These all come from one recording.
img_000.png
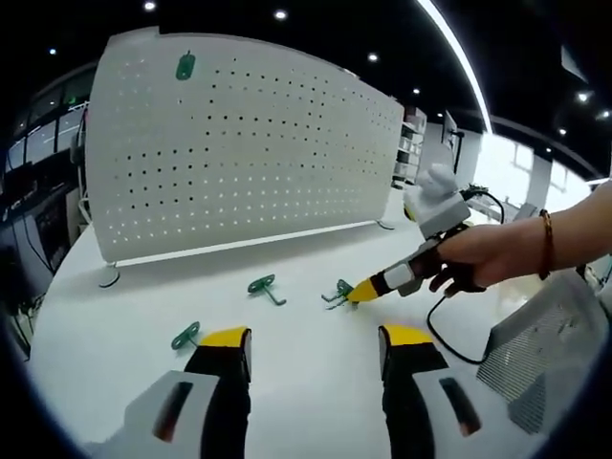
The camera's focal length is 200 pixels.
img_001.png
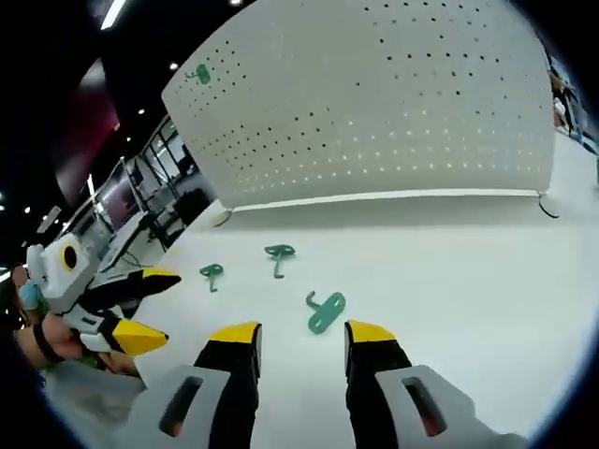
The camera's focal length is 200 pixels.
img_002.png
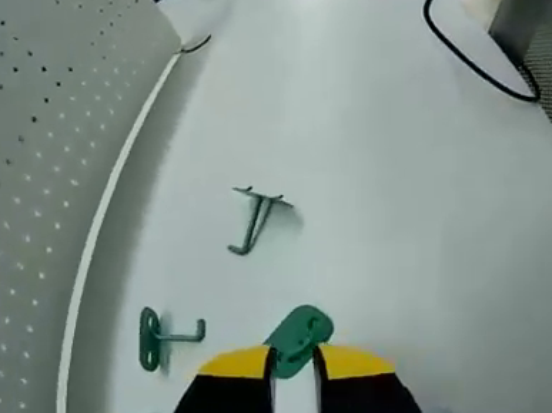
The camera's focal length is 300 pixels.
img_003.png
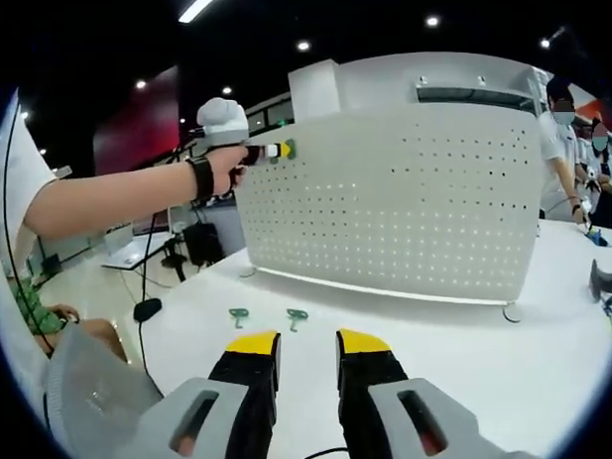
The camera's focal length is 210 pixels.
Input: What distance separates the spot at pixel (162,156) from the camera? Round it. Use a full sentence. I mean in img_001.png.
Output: The image puts the spot at pixel (162,156) at a depth of 4.34 m.
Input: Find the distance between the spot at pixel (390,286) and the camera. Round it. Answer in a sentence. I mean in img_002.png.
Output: The camera's distance to the spot at pixel (390,286) comes out to 0.15 m.
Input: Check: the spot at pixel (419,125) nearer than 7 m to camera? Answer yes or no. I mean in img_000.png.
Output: Yes
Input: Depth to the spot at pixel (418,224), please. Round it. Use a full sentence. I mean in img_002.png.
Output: From the lens, the spot at pixel (418,224) is about 0.16 m away.
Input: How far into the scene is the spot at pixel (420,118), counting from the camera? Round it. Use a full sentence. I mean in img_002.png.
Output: In camera coordinates, the spot at pixel (420,118) has a depth of 0.19 m.
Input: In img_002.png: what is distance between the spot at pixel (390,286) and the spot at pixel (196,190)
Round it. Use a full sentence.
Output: The spot at pixel (390,286) and the spot at pixel (196,190) are 0.17 m apart.
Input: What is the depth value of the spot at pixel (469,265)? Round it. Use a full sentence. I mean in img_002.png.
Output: From the lens, the spot at pixel (469,265) is about 0.13 m away.
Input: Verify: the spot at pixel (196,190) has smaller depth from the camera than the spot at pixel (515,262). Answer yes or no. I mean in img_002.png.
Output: No
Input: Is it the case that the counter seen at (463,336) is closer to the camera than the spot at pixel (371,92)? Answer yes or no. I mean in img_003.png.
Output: Yes
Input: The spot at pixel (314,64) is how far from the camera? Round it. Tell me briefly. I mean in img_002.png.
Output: The spot at pixel (314,64) sits 0.27 m from the camera.
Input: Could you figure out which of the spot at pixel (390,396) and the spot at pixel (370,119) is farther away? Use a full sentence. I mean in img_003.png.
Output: Between the spot at pixel (390,396) and the spot at pixel (370,119), the greater distance from the camera belongs to the spot at pixel (370,119).
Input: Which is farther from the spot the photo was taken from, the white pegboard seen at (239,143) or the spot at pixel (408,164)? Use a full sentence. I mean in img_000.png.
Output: When the white pegboard seen at (239,143) and the spot at pixel (408,164) are compared by camera distance, the farther is the spot at pixel (408,164).
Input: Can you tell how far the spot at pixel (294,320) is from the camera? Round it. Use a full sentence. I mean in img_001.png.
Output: The distance between the lens and the spot at pixel (294,320) is 0.19 m.
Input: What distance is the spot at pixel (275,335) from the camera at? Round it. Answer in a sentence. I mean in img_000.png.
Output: The camera's distance to the spot at pixel (275,335) comes out to 0.20 m.
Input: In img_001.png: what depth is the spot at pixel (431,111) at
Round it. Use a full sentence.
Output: The camera depth at the spot at pixel (431,111) is 0.17 m.
